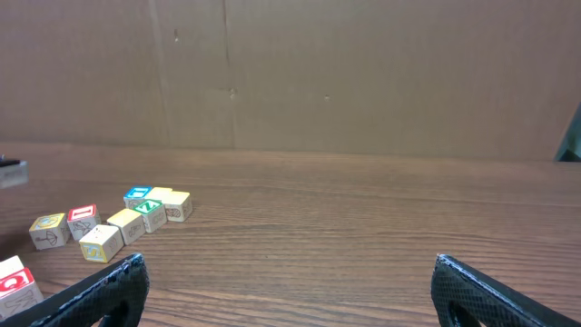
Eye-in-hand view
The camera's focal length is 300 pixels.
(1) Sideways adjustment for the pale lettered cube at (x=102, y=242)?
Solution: 21.3 cm to the left.
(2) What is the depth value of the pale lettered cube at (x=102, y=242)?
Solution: It's 33.3 cm away.
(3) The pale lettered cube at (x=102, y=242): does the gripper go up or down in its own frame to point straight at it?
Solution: Shift down.
